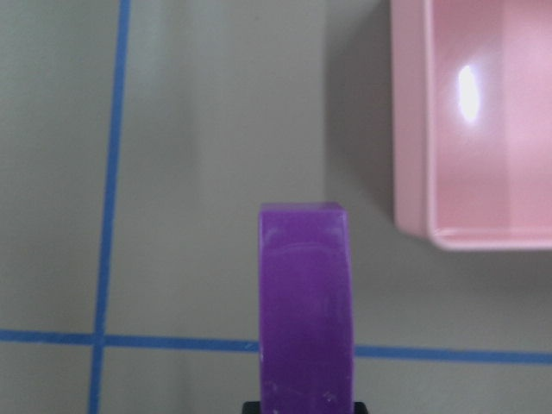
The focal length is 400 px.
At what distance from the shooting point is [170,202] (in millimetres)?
354

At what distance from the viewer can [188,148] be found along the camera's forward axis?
357 millimetres

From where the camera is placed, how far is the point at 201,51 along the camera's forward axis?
0.363m

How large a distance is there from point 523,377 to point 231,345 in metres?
0.254

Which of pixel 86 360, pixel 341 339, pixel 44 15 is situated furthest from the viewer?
pixel 44 15

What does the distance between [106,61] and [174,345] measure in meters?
0.261

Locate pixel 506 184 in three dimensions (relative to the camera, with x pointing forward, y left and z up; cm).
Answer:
(35.2, -20.3, 2.2)

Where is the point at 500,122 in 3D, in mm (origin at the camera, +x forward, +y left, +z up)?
(355, -200, 76)

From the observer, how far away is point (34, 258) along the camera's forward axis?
351 millimetres

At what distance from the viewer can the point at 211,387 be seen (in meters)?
0.344

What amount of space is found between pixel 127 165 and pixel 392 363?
0.290 m

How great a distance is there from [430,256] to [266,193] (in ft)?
0.505

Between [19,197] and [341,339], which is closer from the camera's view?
[341,339]

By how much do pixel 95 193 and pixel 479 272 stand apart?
34.5cm

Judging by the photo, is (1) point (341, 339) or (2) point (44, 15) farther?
(2) point (44, 15)

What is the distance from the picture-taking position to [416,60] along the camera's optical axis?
0.303 meters

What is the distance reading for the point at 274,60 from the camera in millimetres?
361

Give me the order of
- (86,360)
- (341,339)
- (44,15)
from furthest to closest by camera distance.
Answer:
(44,15) > (86,360) > (341,339)

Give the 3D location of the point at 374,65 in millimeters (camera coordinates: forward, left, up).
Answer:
(359, -89, 128)

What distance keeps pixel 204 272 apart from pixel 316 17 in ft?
0.818

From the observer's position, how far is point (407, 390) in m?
0.344

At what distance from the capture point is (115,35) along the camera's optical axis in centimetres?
36.5

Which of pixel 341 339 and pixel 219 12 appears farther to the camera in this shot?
pixel 219 12
